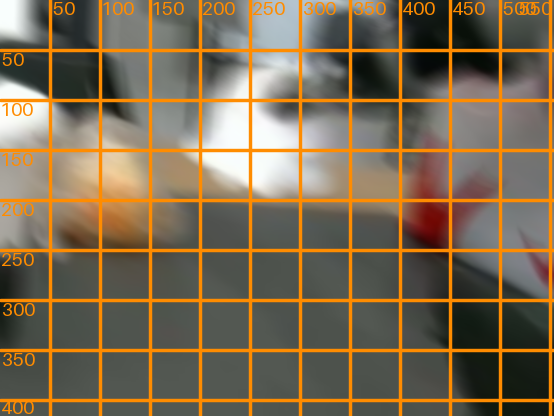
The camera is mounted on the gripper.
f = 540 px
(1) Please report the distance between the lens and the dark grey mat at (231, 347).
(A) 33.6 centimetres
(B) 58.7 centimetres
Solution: A
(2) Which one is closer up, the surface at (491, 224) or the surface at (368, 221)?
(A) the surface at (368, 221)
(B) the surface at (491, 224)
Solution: B
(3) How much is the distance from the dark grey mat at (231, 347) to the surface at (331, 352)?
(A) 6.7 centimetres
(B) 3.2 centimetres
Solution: A
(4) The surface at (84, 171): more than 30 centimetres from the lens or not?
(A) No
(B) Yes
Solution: B
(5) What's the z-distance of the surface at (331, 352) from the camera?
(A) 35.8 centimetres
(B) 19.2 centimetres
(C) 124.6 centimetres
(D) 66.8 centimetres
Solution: A
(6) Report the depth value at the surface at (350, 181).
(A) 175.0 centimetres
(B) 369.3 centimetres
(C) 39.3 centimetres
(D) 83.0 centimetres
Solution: D
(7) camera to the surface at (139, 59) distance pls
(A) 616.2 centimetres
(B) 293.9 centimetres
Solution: B
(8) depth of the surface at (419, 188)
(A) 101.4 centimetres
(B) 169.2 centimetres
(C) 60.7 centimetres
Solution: C
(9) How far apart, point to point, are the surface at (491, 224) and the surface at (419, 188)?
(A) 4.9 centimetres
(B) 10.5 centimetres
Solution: B
